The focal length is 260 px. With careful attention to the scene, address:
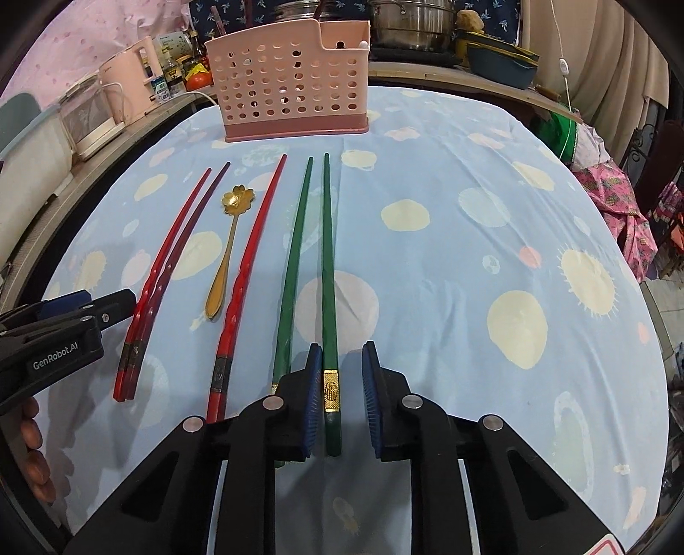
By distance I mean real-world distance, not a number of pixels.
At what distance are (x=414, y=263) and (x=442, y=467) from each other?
0.121 m

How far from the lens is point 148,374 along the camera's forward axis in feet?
0.400

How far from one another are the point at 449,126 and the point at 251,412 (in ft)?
1.209

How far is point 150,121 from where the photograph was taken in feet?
1.161

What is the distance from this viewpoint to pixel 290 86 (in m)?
0.225

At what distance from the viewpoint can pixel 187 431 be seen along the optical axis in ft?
0.195

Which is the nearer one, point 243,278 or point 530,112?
point 243,278

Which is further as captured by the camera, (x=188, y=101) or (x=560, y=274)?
(x=188, y=101)

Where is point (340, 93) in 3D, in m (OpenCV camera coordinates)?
(-0.003, -0.213, 0.236)

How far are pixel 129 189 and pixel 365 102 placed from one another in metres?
0.327

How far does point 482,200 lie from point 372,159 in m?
0.106

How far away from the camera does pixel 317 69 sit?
0.209 metres

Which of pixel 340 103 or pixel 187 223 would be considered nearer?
pixel 187 223

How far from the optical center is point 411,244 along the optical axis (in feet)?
0.537

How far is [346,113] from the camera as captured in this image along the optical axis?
0.841 ft

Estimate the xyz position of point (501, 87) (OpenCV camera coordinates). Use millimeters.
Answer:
(411, -523, 450)

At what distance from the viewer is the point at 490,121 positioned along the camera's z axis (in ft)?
1.032
